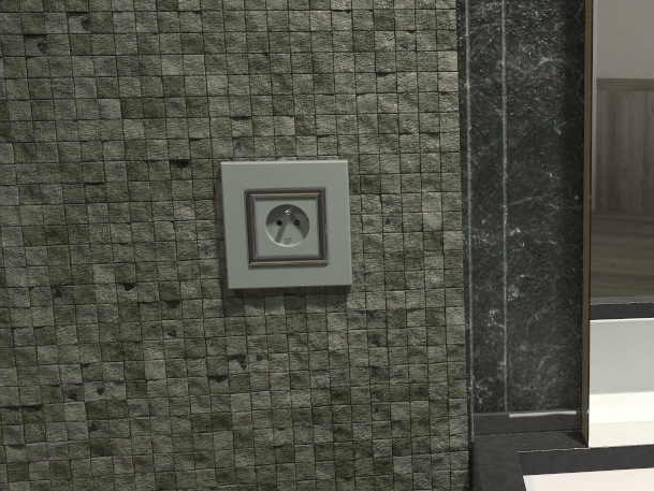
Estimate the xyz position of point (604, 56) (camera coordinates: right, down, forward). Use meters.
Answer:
(0.27, -0.18, 0.88)

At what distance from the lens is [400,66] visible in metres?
0.94

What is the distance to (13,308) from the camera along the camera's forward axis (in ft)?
3.37

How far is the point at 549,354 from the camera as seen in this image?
993 mm

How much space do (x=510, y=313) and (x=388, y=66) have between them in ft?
0.95

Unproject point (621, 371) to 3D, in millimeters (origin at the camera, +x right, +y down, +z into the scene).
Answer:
(301, 132, 943)

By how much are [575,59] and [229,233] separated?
39 cm

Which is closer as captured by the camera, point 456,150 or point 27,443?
point 456,150

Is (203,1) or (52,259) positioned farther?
(52,259)

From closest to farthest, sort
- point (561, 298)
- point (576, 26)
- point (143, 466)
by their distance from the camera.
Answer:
point (576, 26) → point (561, 298) → point (143, 466)

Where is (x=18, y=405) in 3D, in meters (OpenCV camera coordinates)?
(-0.30, 0.16, 1.05)

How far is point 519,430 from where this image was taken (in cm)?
102

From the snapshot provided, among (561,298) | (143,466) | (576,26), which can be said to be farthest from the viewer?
(143,466)

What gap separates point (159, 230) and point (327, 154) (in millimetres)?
183

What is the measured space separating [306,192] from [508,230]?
8.2 inches

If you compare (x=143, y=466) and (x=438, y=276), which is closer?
(x=438, y=276)

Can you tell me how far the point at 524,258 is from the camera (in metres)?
0.97

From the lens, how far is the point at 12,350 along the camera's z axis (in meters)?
1.04

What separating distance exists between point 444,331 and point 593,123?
0.27 m

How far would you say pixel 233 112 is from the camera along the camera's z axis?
37.9 inches

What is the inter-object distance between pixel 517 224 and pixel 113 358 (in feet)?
1.42

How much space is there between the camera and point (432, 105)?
3.10 ft

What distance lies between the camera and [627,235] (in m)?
0.91
